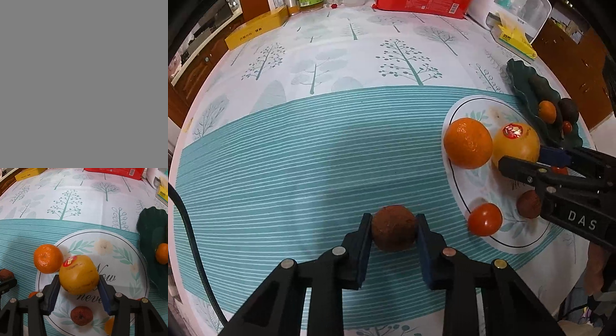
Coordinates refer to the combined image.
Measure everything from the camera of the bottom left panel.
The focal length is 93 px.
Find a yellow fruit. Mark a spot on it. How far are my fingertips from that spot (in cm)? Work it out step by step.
Where the fingertips would meet: pixel (79, 278), depth ~ 12.9 cm
Yellow fruit: pixel (79, 274), depth ~ 9.4 cm
Ahead = object depth - fingertip depth = 9.4 - 12.9 = -3.5 cm
Right of the fingertips ~ -0.1 cm
Down from the fingertips ~ -1.4 cm
Total distance = sqrt(ahead**2 + right**2 + down**2) = sqrt((-3.5)**2 + (-0.1)**2 + (-1.4)**2) = 3.8 cm
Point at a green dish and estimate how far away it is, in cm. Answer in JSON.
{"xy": [146, 220], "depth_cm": 15.8}
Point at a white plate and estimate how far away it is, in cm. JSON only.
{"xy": [136, 251], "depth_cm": 15.2}
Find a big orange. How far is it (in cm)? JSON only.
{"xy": [48, 258], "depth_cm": 12.1}
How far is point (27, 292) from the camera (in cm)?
13.7
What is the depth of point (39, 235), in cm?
17.7
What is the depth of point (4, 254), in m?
0.17
